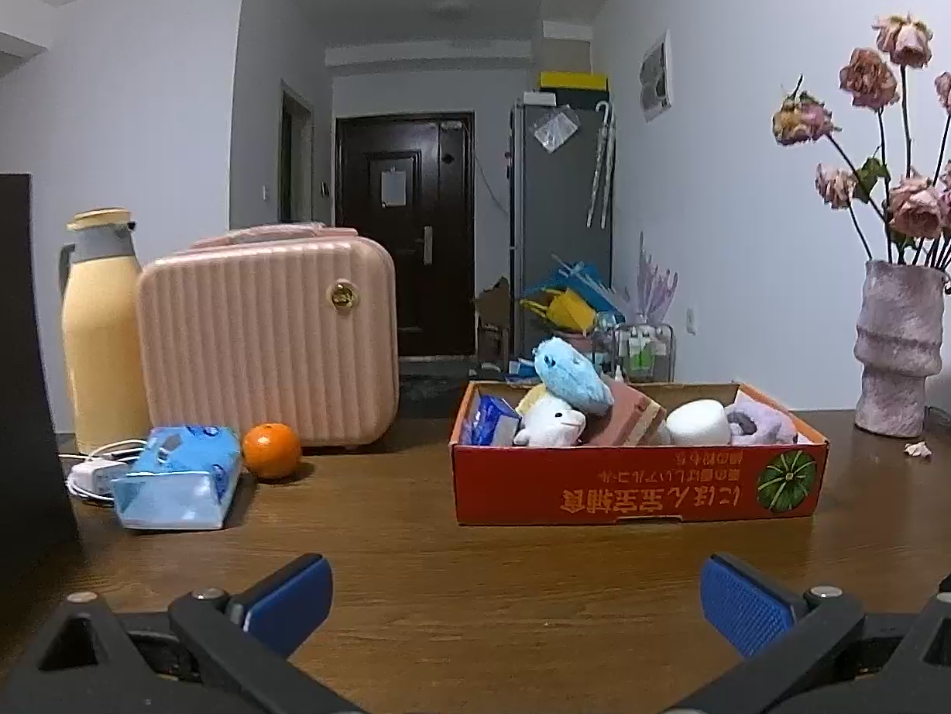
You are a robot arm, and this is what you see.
In this photo, the way the blue tissue pack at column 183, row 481 must go, left or right, to reach the white plush animal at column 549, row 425 is right.
Carrying the orange-red cardboard box at column 760, row 481 to the fluffy blue plush means a horizontal move to the left in the frame.
Vertical direction of the fluffy blue plush from the blue tissue pack in the frame: up
